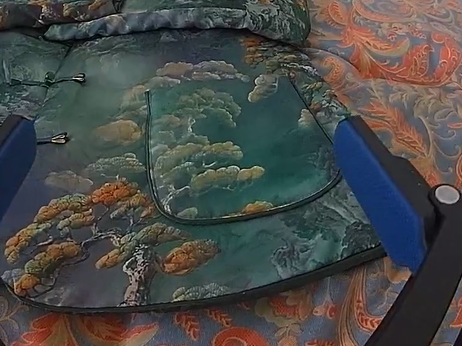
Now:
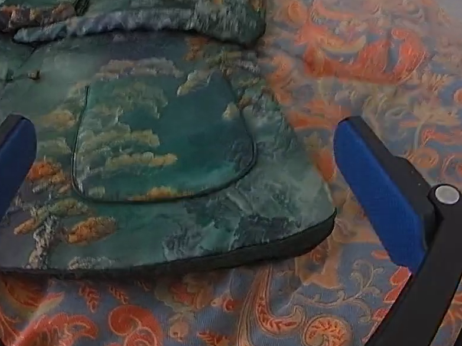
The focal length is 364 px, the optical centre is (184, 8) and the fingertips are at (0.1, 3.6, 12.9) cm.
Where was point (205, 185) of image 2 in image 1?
[299, 196]
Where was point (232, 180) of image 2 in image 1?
[325, 189]
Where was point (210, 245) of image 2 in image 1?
[322, 257]
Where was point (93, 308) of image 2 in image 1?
[194, 336]
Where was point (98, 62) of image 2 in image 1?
[151, 64]
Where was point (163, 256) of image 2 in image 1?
[277, 275]
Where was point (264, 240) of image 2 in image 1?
[370, 246]
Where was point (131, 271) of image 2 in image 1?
[244, 295]
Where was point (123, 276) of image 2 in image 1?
[231, 300]
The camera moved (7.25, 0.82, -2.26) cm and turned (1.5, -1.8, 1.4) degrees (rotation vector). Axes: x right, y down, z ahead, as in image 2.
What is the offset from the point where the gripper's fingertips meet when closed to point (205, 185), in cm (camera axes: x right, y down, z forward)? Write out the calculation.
Match in image 1: (299, 196)
Lens distortion: too large to triangulate
Depth by eye ≈ 22.7 cm
Right of the camera ≈ 1.5 cm
Down from the camera ≈ 12.1 cm
From the fingertips = (right, down, depth) - fingertips = (1.5, 12.1, 22.7) - (0.1, 3.6, 12.9) = (1.4, 8.5, 9.8) cm
Would the fingertips close on that exact spot? no
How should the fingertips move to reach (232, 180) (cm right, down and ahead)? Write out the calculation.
Match in image 1: (325, 189)
Lens distortion: too large to triangulate
Depth by eye ≈ 22.6 cm
Right of the camera ≈ 3.3 cm
Down from the camera ≈ 11.7 cm
From the fingertips = (right, down, depth) - fingertips = (3.3, 11.7, 22.6) - (0.1, 3.6, 12.9) = (3.2, 8.1, 9.7) cm
Would the fingertips close on that exact spot? no
